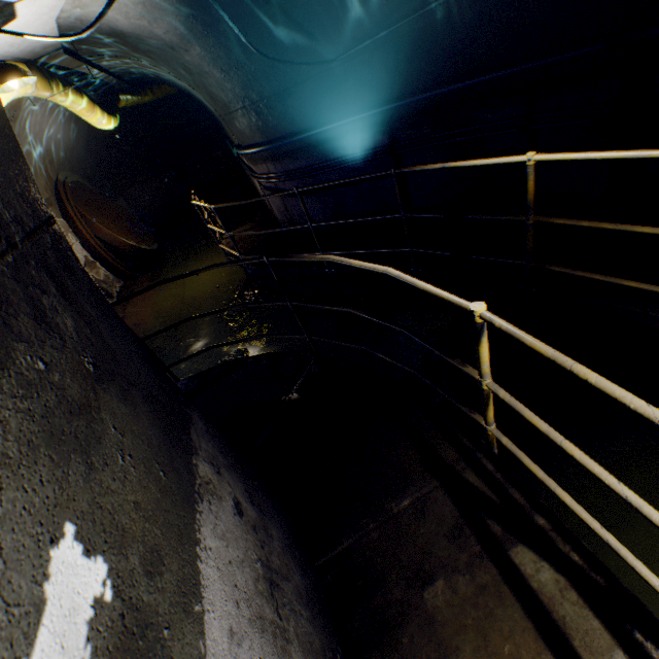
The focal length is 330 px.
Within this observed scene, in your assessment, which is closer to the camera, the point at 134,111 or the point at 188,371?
the point at 188,371

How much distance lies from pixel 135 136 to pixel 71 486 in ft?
53.6

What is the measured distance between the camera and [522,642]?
1554mm

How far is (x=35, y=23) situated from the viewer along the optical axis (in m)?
3.68

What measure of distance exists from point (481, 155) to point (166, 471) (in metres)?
4.80

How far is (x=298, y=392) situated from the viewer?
10.8ft

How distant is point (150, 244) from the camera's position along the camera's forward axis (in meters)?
9.89

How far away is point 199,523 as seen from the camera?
42.9 inches

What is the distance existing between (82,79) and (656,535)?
1069 cm

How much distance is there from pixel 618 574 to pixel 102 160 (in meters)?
15.5

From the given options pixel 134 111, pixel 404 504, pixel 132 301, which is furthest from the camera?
pixel 134 111

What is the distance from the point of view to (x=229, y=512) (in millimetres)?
1351

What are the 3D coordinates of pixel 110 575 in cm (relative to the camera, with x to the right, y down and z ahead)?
(-44, 49, 66)

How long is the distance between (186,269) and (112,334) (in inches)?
403

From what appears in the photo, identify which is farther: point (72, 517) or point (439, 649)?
point (439, 649)

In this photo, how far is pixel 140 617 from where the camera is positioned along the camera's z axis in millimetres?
679

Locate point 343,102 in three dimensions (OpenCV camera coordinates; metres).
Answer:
(0.19, -3.15, 4.58)

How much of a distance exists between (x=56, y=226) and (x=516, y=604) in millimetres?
2599

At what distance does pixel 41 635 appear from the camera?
48 cm

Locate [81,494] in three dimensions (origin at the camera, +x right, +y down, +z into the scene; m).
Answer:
(-0.51, 0.34, 0.68)

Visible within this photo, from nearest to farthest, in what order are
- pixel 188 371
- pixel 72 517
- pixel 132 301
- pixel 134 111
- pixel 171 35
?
pixel 72 517, pixel 171 35, pixel 188 371, pixel 132 301, pixel 134 111

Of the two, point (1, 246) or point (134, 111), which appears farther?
point (134, 111)

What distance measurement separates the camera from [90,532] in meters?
0.66
